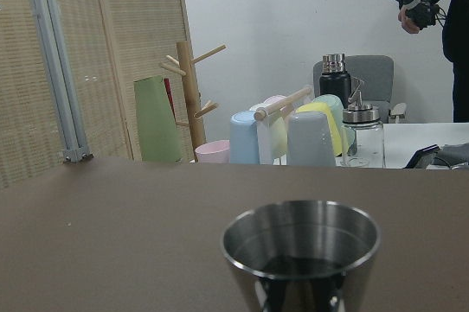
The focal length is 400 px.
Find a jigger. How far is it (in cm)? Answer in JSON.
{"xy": [301, 256], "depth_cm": 14.8}
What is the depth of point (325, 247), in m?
0.14
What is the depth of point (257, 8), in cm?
250.8
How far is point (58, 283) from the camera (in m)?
0.33
